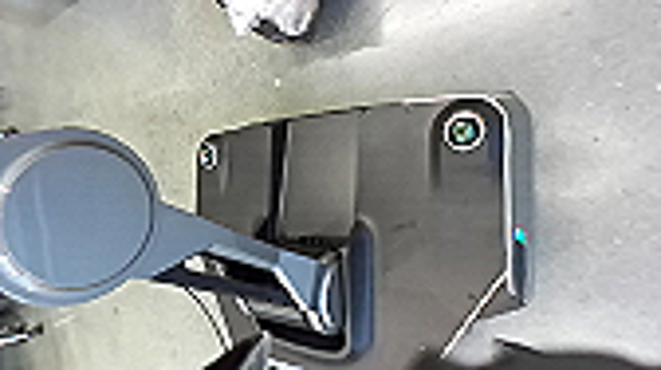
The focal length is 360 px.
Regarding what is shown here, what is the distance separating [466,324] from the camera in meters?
0.48

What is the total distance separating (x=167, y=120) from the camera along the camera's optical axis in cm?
130.2

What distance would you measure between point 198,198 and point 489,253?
0.62 m

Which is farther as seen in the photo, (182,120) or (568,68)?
(182,120)

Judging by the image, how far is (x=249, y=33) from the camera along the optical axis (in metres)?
1.05

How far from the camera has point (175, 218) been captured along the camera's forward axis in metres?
0.35

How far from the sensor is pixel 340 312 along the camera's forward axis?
54.1 cm

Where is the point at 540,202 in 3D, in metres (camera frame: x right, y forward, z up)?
(0.409, 0.689, -0.035)

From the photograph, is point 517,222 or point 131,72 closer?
point 517,222

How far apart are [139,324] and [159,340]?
0.483ft

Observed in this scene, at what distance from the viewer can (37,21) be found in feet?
5.97

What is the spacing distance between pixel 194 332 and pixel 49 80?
150.1cm

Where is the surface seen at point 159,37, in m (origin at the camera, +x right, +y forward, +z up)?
(-0.620, 1.293, 0.538)

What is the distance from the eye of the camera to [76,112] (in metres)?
1.67

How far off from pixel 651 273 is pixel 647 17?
43.6 cm

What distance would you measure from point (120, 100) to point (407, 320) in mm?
1466

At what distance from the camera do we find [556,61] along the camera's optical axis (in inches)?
26.30

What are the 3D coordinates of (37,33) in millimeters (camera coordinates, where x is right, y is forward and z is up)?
(-1508, 1829, 783)

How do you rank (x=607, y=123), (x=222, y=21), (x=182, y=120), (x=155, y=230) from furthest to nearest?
(x=182, y=120)
(x=222, y=21)
(x=607, y=123)
(x=155, y=230)

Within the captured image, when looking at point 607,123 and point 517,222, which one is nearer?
point 517,222

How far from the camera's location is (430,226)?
517 millimetres

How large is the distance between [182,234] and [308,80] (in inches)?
26.85

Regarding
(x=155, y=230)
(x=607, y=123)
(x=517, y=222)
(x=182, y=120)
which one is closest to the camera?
(x=155, y=230)
